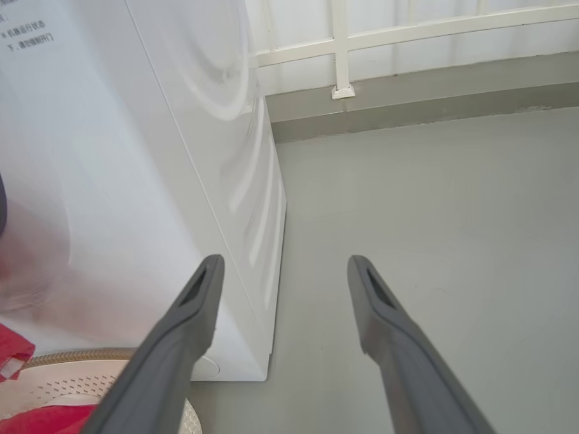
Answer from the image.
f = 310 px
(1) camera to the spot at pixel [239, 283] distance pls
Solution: 367 mm.
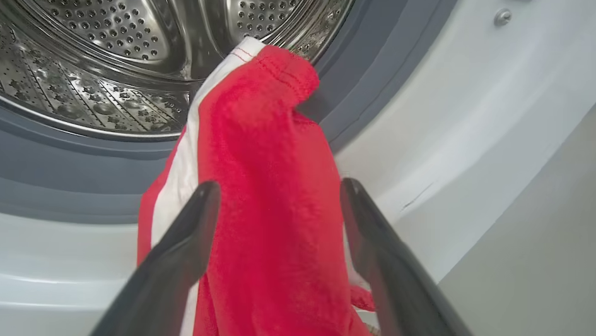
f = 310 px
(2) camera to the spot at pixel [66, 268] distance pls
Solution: 229 mm.
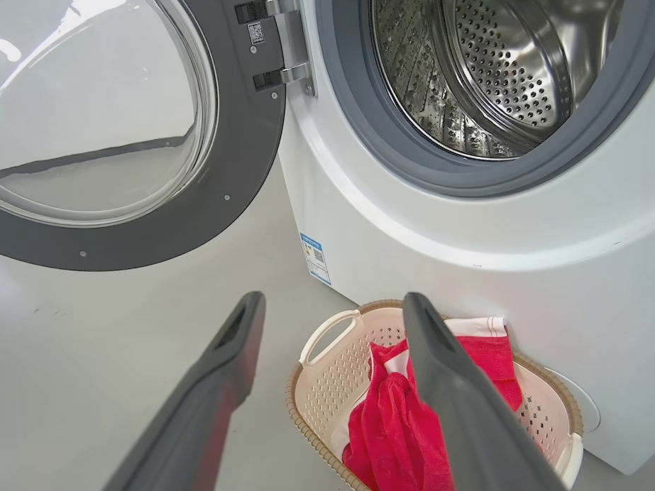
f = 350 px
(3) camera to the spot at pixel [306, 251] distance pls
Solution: 741 mm.
